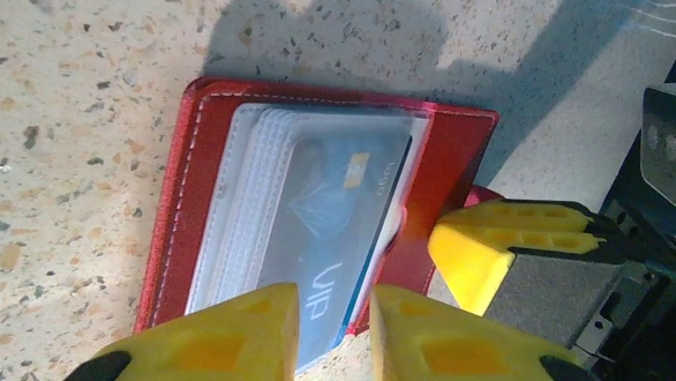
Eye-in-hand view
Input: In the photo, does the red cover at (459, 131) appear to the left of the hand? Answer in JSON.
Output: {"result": false}
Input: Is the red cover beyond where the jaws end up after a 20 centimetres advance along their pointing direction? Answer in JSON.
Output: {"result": false}
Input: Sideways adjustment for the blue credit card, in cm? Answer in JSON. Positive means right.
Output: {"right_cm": 0.2}
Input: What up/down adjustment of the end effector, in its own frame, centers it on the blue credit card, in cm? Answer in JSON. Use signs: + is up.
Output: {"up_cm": 0.9}
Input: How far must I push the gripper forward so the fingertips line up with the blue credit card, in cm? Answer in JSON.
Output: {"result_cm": 3.8}
